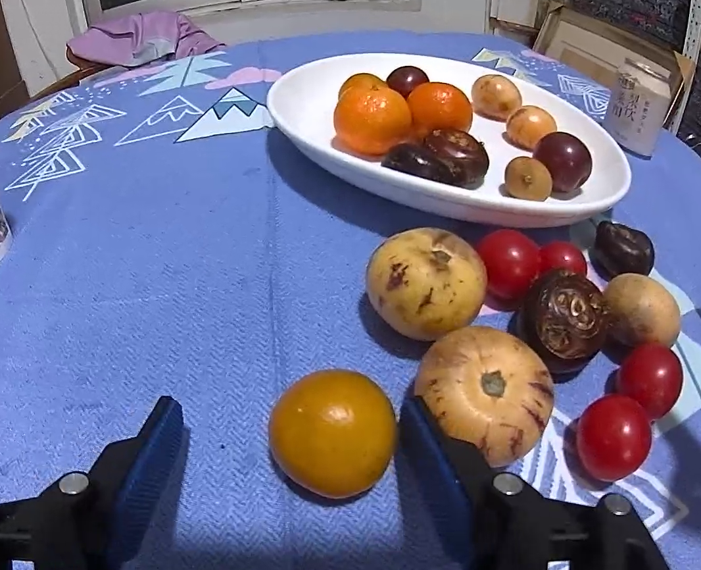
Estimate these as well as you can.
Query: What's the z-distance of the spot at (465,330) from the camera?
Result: Roughly 12.5cm
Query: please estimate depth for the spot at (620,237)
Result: Roughly 18.2cm
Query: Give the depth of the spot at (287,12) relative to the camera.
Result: Roughly 109.5cm
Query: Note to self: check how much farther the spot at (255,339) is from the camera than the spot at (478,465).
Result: Roughly 7.1cm
